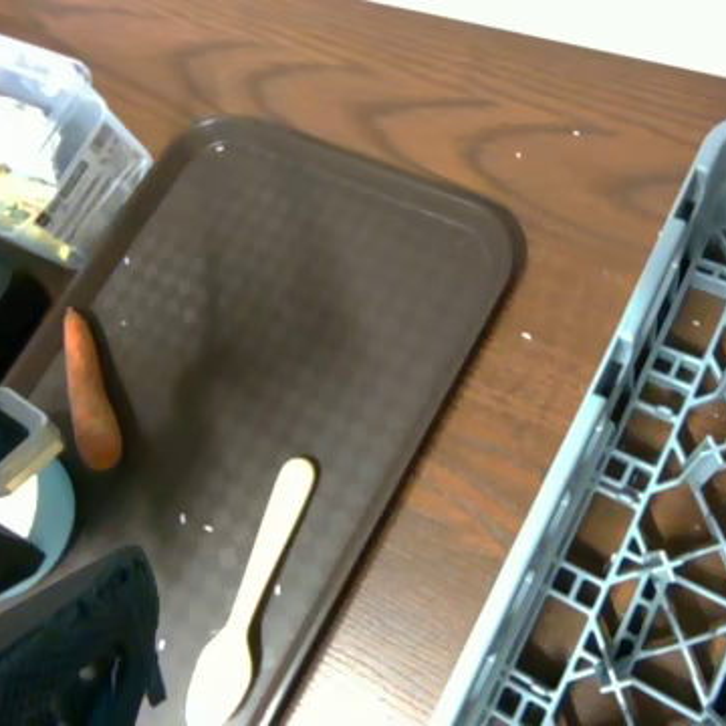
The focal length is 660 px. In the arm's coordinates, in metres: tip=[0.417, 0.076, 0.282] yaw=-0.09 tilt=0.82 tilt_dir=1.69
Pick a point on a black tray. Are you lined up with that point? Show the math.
Black tray: at (307, 285)
Going straight down, the gripper lands at: (556, 608)
Error right in the picture: about -0.159 m
Error up in the picture: about 0.210 m
Picture right, in the arm's axes = (cos(yaw), sin(yaw)) = (cos(-0.09), sin(-0.09)) = (0.996, -0.090)
Picture up, in the arm's axes = (-sin(yaw), cos(yaw)) = (0.090, 0.996)
Move = error right * picture right + error up * picture up = -0.159 * (0.996, -0.090) + 0.210 * (0.090, 0.996) = (-0.139, 0.223) m
Target = tip + move = (0.417, 0.076) + (-0.139, 0.223) = (0.278, 0.299) m
Distance to move = sqrt((-0.139)^2 + 0.223^2) = 0.263 m
Lined up (within 0.02 m)? 0.263 >= 0.02, so no
